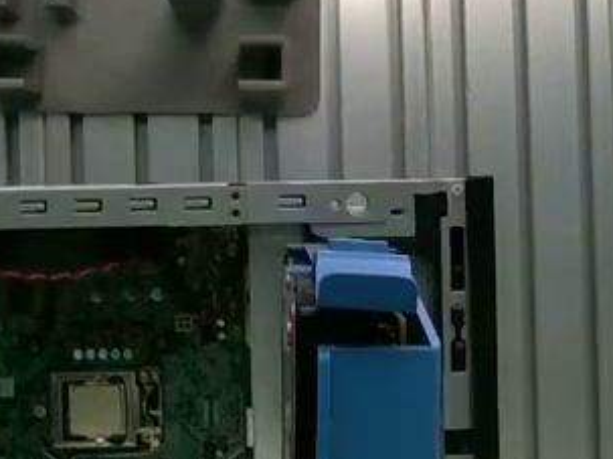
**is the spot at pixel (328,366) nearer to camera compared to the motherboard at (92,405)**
yes

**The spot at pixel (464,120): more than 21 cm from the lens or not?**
yes

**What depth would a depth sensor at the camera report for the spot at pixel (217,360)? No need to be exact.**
about 48 cm

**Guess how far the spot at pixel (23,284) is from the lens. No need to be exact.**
about 47 cm

